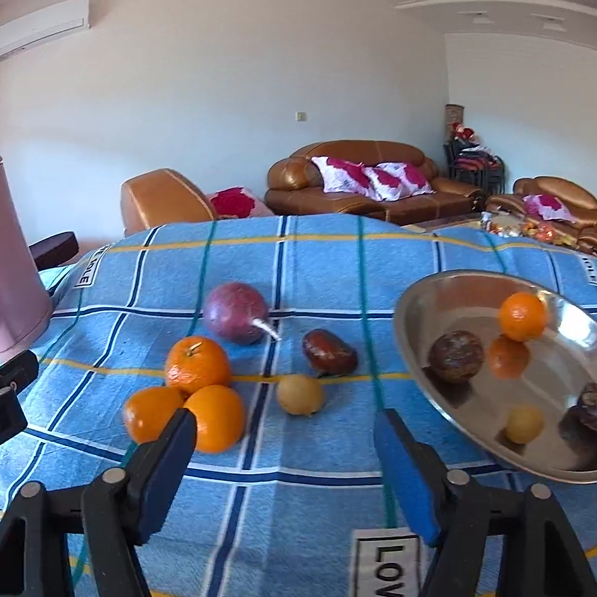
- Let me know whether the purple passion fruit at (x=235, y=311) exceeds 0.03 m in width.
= Yes.
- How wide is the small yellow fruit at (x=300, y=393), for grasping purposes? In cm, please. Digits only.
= 3.0
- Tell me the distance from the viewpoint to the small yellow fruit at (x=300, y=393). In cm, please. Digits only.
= 18.7
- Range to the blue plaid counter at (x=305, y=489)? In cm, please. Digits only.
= 14.7
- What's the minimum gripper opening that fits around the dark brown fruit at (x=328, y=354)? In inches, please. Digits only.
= 1.4
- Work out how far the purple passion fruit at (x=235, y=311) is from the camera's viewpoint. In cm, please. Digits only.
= 22.9
